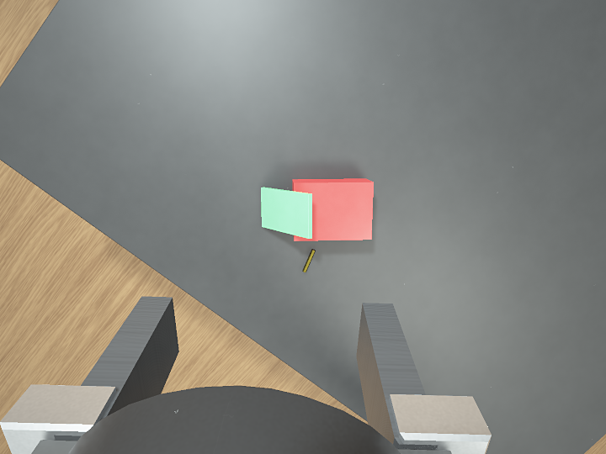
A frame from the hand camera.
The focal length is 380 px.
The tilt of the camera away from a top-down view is 13 deg.
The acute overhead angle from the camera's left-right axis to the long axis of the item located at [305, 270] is 67 deg.
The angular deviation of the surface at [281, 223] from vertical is 41 deg.
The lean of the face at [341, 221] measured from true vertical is 90 deg.
